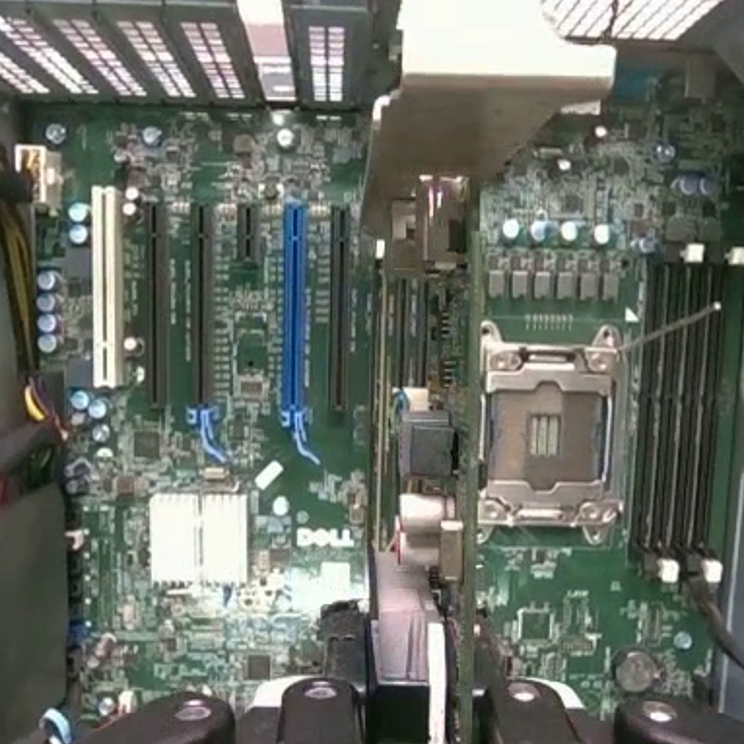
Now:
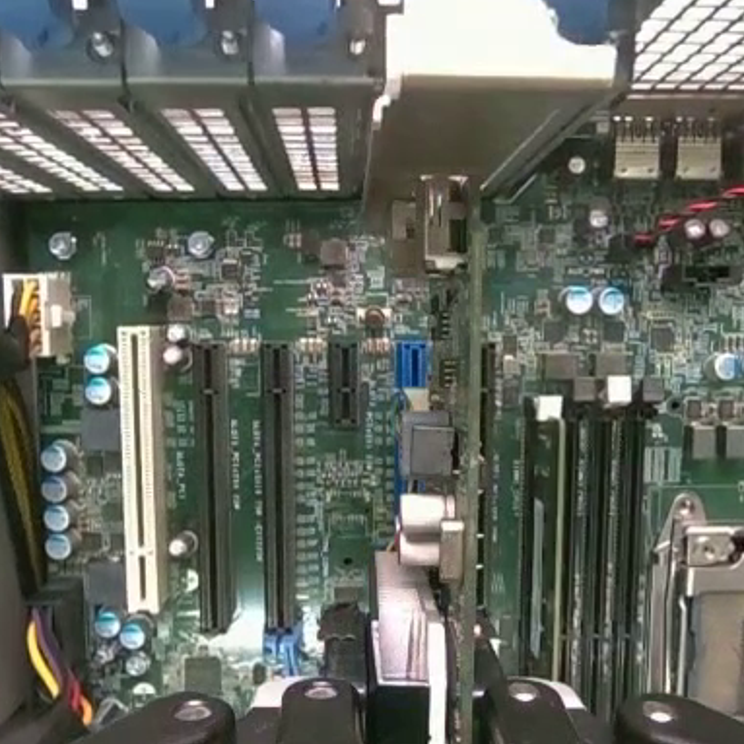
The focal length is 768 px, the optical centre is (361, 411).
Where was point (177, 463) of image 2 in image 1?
[132, 289]
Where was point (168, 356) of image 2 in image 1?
[126, 209]
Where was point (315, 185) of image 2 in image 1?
[228, 95]
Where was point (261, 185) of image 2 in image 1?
[193, 94]
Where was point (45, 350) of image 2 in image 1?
[43, 198]
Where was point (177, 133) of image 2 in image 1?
[128, 40]
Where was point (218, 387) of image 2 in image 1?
[161, 233]
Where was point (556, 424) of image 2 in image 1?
[390, 263]
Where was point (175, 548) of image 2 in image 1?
[128, 345]
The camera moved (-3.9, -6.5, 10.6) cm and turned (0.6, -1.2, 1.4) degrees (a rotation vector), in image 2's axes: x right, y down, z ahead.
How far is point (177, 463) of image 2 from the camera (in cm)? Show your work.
In image 1: (132, 289)
Lens distortion: small
Without the rotation = (132, 289) rotated by (-0.6, 1.2, -1.4) degrees = (147, 303)
Parallax in y = 303 − 463 = -160 px
Pixels from centre = 303 − 411 = -108 px
Depth = (focal length × move down − pixels from centre × move ahead) ÷ parallax = (768 × (-6.5) − (-108) × 10.6) ÷ (-160) = (-4992 − (-1144.8)) ÷ (-160) = -3847.2 ÷ (-160) = 24.0 cm
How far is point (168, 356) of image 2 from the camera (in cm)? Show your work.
In image 1: (126, 209)
Lens distortion: small
Without the rotation = (126, 209) rotated by (-0.6, 1.2, -1.4) degrees = (139, 224)
Parallax in y = 224 − 356 = -132 px
Pixels from centre = 224 − 411 = -187 px
Depth = (focal length × move down − pixels from centre × move ahead) ÷ parallax = (768 × (-6.5) − (-187) × 10.6) ÷ (-132) = (-4992 − (-1982.2)) ÷ (-132) = -3009.8 ÷ (-132) = 22.8 cm
